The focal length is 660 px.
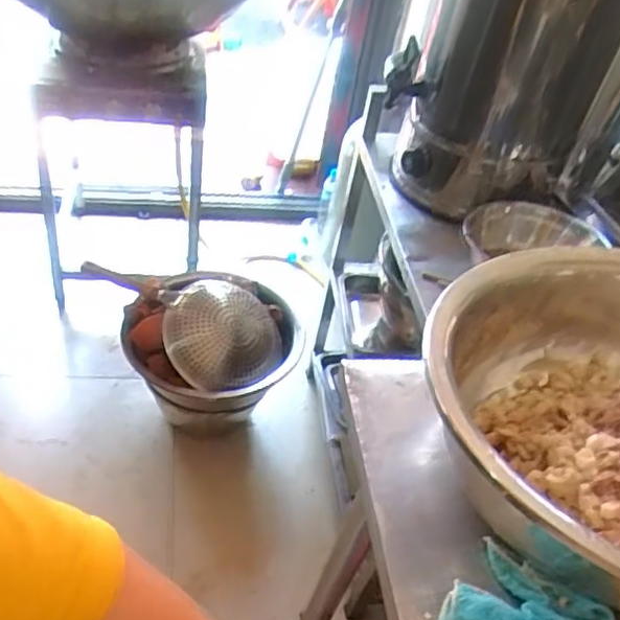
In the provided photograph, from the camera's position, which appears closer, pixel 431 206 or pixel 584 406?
pixel 584 406

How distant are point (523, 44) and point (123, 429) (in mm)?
1156

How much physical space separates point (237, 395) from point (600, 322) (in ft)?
2.727

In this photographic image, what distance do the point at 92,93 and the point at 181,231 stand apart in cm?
71.5

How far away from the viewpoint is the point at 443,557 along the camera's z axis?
61.7cm

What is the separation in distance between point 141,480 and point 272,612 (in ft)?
1.460

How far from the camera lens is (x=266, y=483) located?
5.149ft

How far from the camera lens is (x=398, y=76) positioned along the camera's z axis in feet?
3.906

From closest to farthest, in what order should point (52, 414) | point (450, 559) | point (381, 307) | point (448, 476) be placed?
1. point (450, 559)
2. point (448, 476)
3. point (381, 307)
4. point (52, 414)

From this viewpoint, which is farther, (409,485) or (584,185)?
(584,185)

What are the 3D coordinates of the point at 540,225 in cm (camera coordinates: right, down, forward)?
(35.9, -12.4, 116.5)

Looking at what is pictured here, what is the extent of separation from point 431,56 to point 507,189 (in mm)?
257

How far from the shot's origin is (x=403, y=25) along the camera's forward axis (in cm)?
213.8

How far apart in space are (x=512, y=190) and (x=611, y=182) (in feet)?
0.808

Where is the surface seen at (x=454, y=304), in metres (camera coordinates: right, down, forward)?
(0.135, 0.000, 0.675)

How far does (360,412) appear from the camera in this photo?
0.735 m

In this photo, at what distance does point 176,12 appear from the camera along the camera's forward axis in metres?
1.453

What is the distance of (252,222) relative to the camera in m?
2.324

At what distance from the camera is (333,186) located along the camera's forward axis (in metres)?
2.244

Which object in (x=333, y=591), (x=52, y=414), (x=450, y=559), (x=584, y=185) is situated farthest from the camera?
(x=52, y=414)

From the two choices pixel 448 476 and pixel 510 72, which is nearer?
pixel 448 476

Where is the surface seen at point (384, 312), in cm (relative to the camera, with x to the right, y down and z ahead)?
(15.5, 1.3, 151.0)

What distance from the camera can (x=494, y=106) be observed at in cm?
117.8
